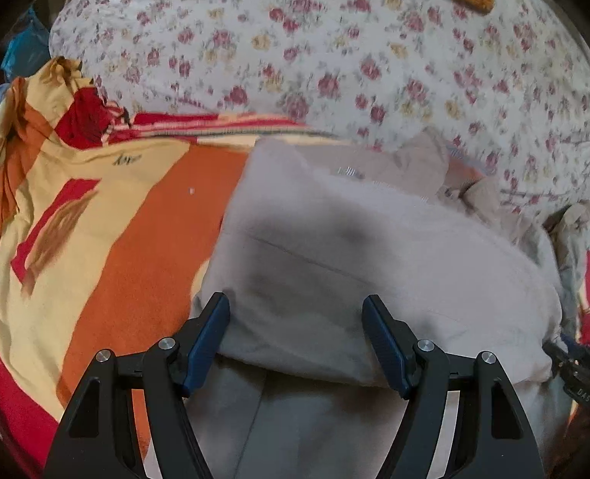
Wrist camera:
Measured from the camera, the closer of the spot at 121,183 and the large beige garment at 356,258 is the large beige garment at 356,258.
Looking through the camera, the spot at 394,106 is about 24 centimetres away.
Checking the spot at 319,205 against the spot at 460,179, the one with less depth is the spot at 319,205.
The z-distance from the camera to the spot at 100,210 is 16 centimetres.
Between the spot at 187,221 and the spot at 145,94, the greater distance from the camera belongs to the spot at 145,94.
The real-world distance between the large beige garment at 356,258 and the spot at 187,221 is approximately 13 centimetres.
